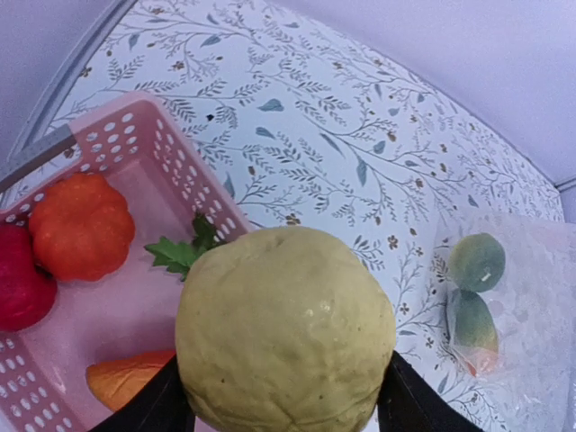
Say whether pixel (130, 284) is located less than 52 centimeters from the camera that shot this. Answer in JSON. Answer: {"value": true}
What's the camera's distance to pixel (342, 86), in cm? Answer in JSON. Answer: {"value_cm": 39.1}
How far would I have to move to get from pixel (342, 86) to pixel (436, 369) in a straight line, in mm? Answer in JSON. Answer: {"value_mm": 390}
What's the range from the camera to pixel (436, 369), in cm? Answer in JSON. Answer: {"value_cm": 31.8}
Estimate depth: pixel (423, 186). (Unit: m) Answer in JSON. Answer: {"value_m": 0.393}
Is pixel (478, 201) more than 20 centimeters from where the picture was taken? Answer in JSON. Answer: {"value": true}
